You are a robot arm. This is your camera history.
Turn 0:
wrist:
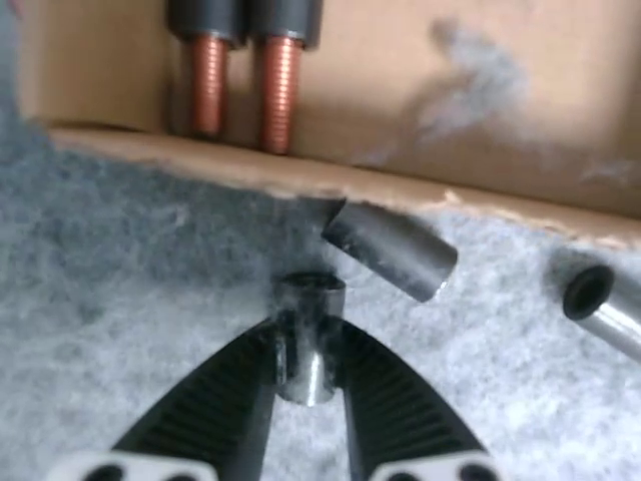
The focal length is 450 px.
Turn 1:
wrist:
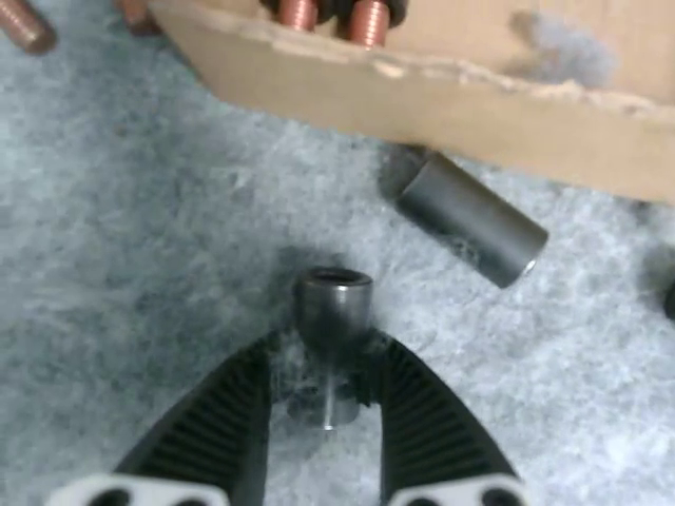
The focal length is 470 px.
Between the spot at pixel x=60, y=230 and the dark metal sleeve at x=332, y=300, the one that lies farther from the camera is the spot at pixel x=60, y=230.
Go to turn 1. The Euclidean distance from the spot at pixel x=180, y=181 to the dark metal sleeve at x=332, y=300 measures 2.2in.
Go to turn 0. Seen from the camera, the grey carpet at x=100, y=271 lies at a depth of 5.0in.
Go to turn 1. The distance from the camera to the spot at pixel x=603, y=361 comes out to 4.7in.
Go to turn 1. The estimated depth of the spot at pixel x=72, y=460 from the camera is 4.6in.
